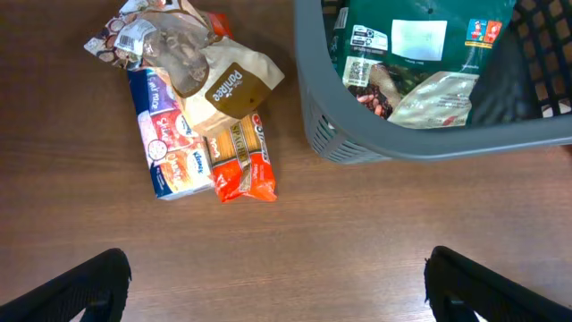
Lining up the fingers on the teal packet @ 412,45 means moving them 14.7 cm right and 4.6 cm up.
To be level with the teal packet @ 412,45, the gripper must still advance 29.4 cm.
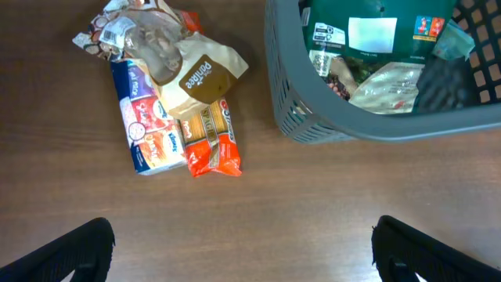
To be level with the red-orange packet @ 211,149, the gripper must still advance 26.9 cm.
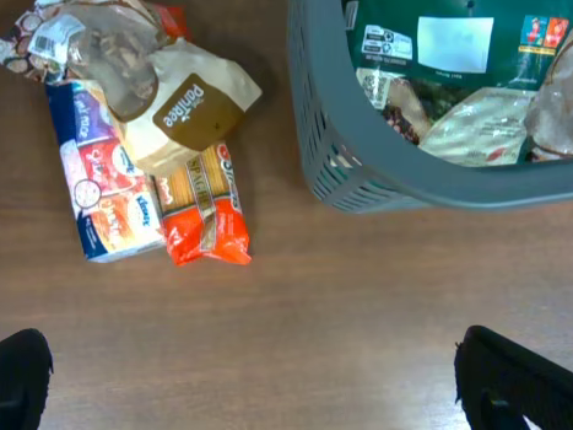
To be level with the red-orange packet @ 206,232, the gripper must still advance 26.3 cm.
